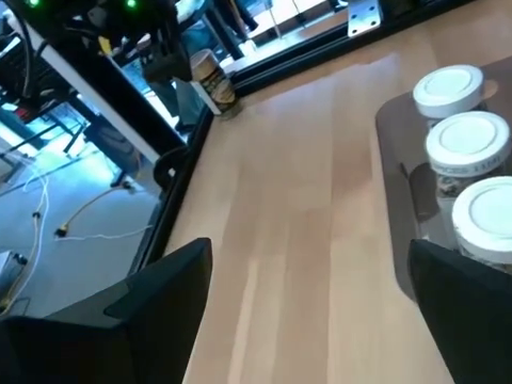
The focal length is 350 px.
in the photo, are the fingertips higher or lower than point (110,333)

higher

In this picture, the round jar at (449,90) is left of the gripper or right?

right

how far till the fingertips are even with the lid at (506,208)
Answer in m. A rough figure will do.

0.06 metres

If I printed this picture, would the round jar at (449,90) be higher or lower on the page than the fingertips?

higher

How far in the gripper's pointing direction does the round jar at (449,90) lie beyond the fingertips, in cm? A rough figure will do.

15 centimetres

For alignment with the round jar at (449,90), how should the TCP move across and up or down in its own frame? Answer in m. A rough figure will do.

right: 0.11 metres, up: 0.04 metres

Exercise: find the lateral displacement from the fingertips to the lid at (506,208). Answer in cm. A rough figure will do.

right: 11 centimetres

